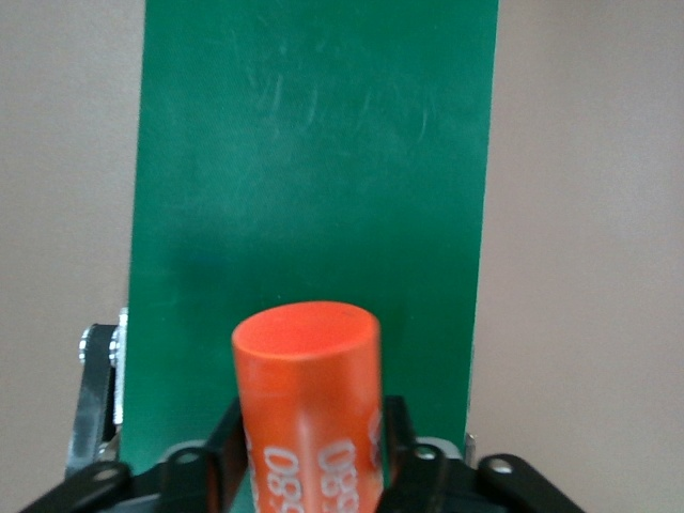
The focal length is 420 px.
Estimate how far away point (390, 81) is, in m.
0.176
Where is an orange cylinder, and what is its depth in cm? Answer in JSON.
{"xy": [308, 413], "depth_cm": 11.6}
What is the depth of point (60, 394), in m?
0.225
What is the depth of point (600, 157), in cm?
28.7
